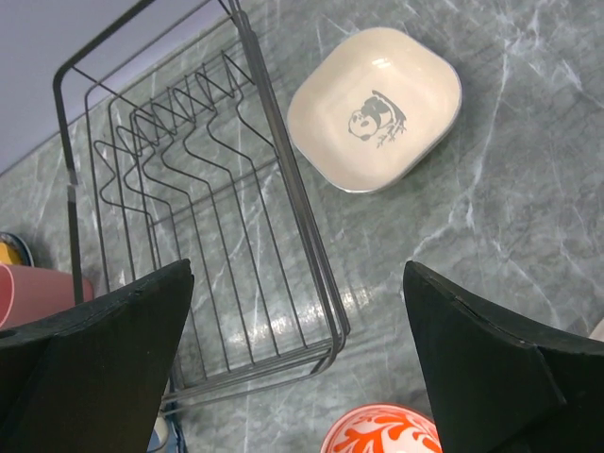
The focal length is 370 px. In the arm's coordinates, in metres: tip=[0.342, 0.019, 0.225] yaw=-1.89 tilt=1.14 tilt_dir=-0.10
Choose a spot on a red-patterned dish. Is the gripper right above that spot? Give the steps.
Red-patterned dish: at (374, 428)
Where the gripper would land: (409, 290)
Gap right in the picture ≈ -0.030 m
Gap up in the picture ≈ -0.113 m
Picture right, in the arm's axes = (cos(yaw), sin(yaw)) = (cos(-1.89), sin(-1.89)) = (-0.314, -0.949)
Picture up, in the arm's axes = (-sin(yaw), cos(yaw)) = (0.949, -0.314)
Move = gap right × picture right + gap up × picture up = -0.030 × (-0.314, -0.949) + (-0.113) × (0.949, -0.314) = (-0.098, 0.064) m
Target = tip + move = (0.342, 0.019) + (-0.098, 0.064) = (0.244, 0.083) m
Distance to move = √((-0.098)² + 0.064²) = 0.117 m
Lined up (within 0.02 m)? 0.117 ≥ 0.02, so no
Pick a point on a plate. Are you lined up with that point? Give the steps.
Plate: at (380, 101)
Where the gripper would land: (409, 290)
Gap right in the picture ≈ -0.015 m
Gap up in the picture ≈ 0.188 m
Picture right, in the arm's axes = (cos(yaw), sin(yaw)) = (cos(-1.89), sin(-1.89)) = (-0.314, -0.949)
Picture up, in the arm's axes = (-sin(yaw), cos(yaw)) = (0.949, -0.314)
Move = gap right × picture right + gap up × picture up = -0.015 × (-0.314, -0.949) + 0.188 × (0.949, -0.314) = (0.183, -0.045) m
Target = tip + move = (0.342, 0.019) + (0.183, -0.045) = (0.525, -0.026) m
Distance to move = √(0.183² + (-0.045)²) = 0.188 m
Lined up (within 0.02 m)? 0.188 ≥ 0.02, so no
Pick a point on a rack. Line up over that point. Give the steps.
Rack: at (192, 175)
Where the gripper would land: (409, 290)
Gap right in the picture ≈ -0.260 m
Gap up in the picture ≈ 0.149 m
Picture right, in the arm's axes = (cos(yaw), sin(yaw)) = (cos(-1.89), sin(-1.89)) = (-0.314, -0.949)
Picture up, in the arm's axes = (-sin(yaw), cos(yaw)) = (0.949, -0.314)
Move = gap right × picture right + gap up × picture up = -0.260 × (-0.314, -0.949) + 0.149 × (0.949, -0.314) = (0.223, 0.200) m
Target = tip + move = (0.342, 0.019) + (0.223, 0.200) = (0.565, 0.219) m
Distance to move = √(0.223² + 0.200²) = 0.300 m
Lined up before moving (within 0.02 m)? 0.300 ≥ 0.02, so no
